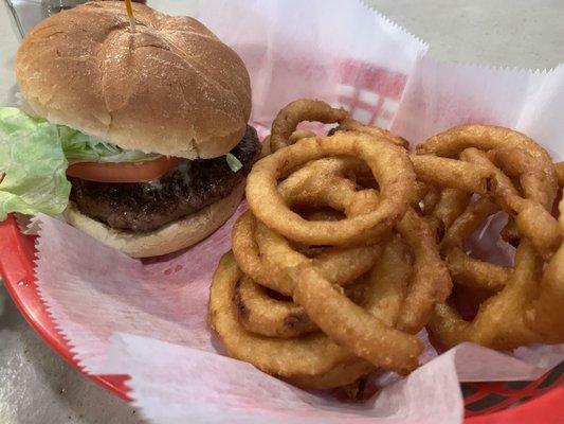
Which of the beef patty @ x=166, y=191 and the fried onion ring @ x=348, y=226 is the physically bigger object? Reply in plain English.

It'd be the beef patty.

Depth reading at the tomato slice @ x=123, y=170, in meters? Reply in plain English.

I'd say 0.470 m.

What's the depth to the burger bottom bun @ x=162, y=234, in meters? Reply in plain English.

It's roughly 0.476 m from the lens.

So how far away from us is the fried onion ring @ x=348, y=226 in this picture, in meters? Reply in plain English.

The fried onion ring @ x=348, y=226 sits about 0.388 m away.

